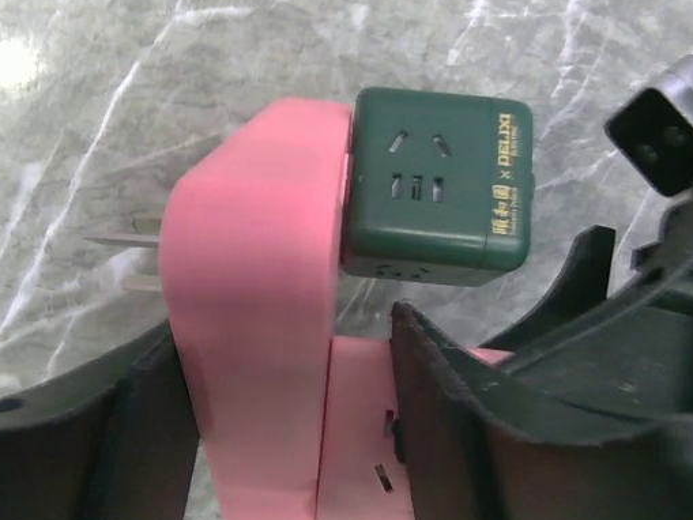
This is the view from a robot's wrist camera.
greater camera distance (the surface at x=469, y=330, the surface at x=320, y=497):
surface at x=469, y=330
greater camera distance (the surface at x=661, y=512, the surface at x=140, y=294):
surface at x=140, y=294
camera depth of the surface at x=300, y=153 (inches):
5
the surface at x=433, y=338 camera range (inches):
5
